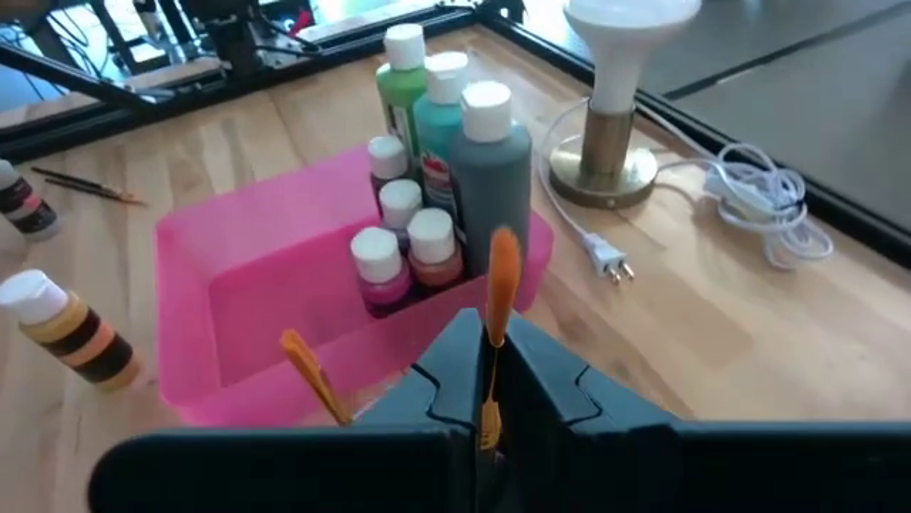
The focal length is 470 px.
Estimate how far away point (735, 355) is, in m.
0.305
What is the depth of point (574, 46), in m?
0.622
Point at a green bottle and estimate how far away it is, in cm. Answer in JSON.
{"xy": [400, 73], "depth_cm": 32.3}
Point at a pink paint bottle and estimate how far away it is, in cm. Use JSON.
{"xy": [385, 275], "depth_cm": 26.8}
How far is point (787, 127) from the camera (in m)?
1.909
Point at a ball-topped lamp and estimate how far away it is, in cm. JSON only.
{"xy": [602, 171], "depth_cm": 42.0}
